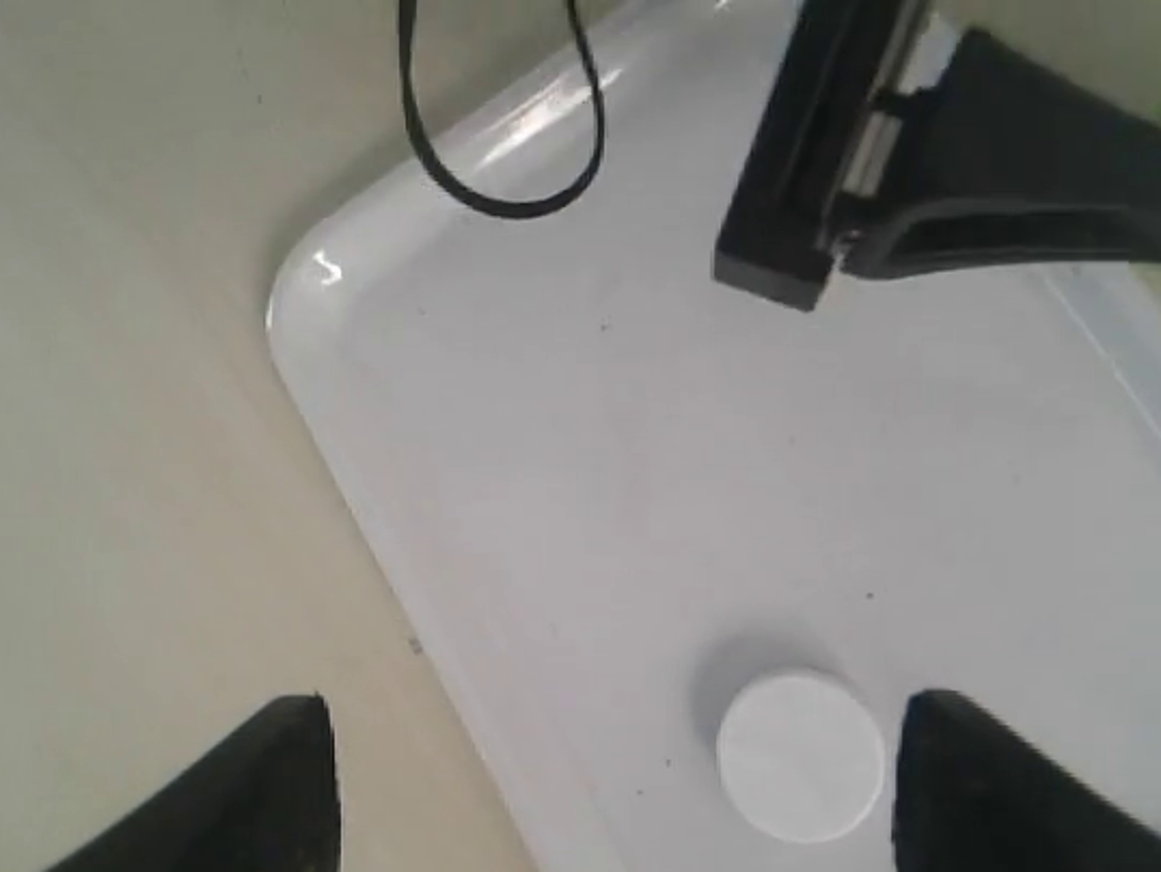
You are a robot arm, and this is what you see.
Q1. What is the Euclidean distance between the white tray @ column 570, row 432 and the white bottle cap @ column 803, row 756 in mm?
A1. 107mm

Q2. What's the actual width across the white bottle cap in mm?
A2. 43mm

Q3. How far from the camera would you say the white bottle cap is in mm?
A3. 270mm

